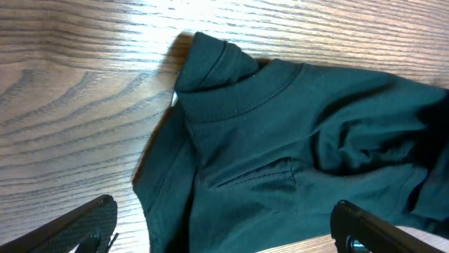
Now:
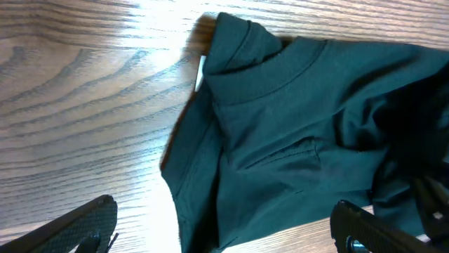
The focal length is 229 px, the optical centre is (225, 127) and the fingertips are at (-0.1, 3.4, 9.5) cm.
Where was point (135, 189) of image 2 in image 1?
[132, 205]
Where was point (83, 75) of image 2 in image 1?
[87, 96]
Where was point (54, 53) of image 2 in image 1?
[61, 75]
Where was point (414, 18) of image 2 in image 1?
[401, 43]
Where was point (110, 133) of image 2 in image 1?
[111, 150]
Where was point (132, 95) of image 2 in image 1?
[134, 115]
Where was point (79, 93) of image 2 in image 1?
[83, 112]
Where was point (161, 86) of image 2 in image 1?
[161, 106]
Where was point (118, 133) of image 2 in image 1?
[119, 151]
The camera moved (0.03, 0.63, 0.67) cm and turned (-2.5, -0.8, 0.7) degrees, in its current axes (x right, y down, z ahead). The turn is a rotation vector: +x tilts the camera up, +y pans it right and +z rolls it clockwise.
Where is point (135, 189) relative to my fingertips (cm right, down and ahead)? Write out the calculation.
Match in image 1: (132, 205)
Lens distortion: small
Without the rotation = (132, 205) rotated by (2.5, 0.8, -0.7) degrees = (138, 195)
Shift in y = 195 - 189 = 6 px, too small to triangulate
Depth ≈ 18.1 cm
Right of the camera = (x - centre x) * depth / focal length = (135 - 225) * 18.1 / 229 = -7.1 cm
Down from the camera = (y - centre y) * depth / focal length = (189 - 127) * 18.1 / 229 = 4.9 cm
From the fingertips = (right, down, depth) - fingertips = (-7.1, 4.9, 18.1) - (-0.1, 3.4, 9.5) = (-7.0, 1.5, 8.6) cm
Between the fingers? no
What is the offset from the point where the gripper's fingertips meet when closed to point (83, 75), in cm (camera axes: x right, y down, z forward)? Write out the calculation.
Match in image 1: (87, 96)
Lens distortion: small
Without the rotation = (87, 96) rotated by (2.5, 0.8, -0.7) degrees = (90, 88)
Shift in y = 88 - 75 = 13 px
Pixels from centre = 88 - 127 = -39 px
Depth = (focal length * move down - pixels from centre * move ahead) / shift = (229 * 0.63 - (-39) * 0.67) / 13 = (144.27 - (-26.13)) / 13 = 170.4 / 13 = 13.1 cm
Right of the camera = (x - centre x) * depth / focal length = (83 - 225) * 13.1 / 229 = -8.1 cm
Down from the camera = (y - centre y) * depth / focal length = (75 - 127) * 13.1 / 229 = -3.0 cm
From the fingertips = (right, down, depth) - fingertips = (-8.1, -3.0, 13.1) - (-0.1, 3.4, 9.5) = (-8.0, -6.4, 3.6) cm
Between the fingers? no
